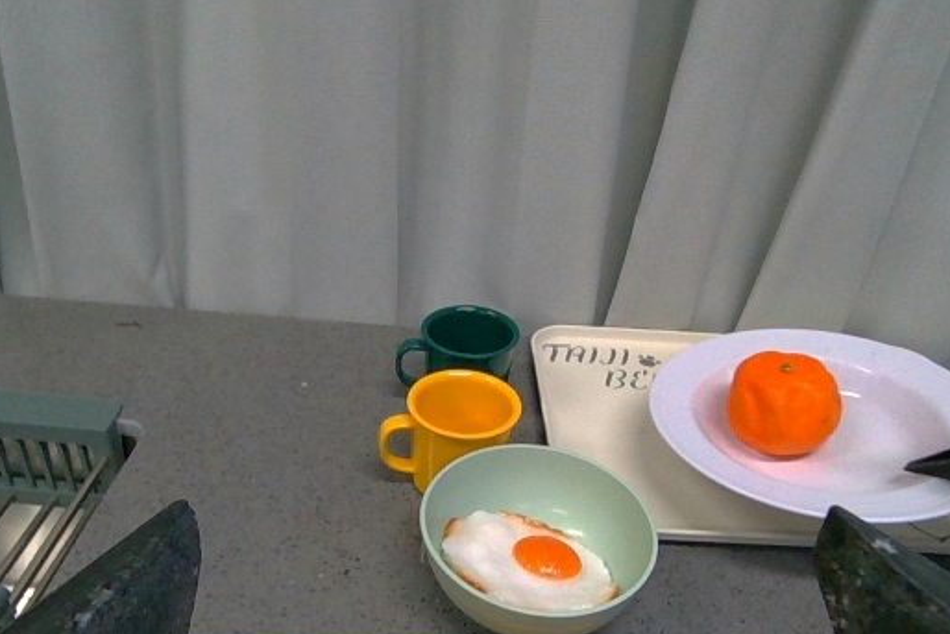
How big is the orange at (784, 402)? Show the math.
Actual size ~ 7.7 cm
Opposite edges: (784, 352), (784, 459)
Size in the image = 459 - 352 = 107 px
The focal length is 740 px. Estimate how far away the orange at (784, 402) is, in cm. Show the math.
Distance = focal length * actual size / size in the image = 740 * 7.7 / 107 = 53.3 cm
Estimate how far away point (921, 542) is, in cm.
49.7
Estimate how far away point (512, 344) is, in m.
0.564
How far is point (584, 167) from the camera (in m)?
0.615
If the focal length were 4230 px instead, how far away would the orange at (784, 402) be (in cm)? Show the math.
Distance = focal length * actual size / size in the image = 4230 * 7.7 / 107 = 304.4 cm
